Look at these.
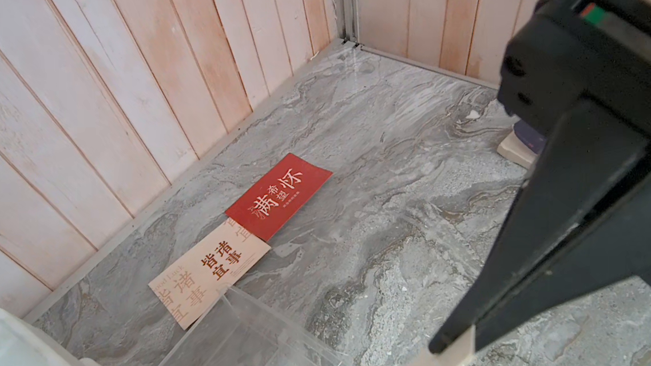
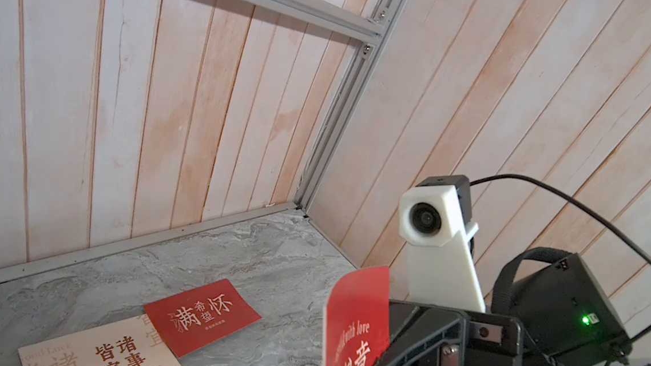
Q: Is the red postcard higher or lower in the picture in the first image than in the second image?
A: higher
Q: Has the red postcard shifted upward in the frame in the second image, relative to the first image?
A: no
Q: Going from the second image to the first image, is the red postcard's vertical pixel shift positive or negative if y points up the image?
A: positive
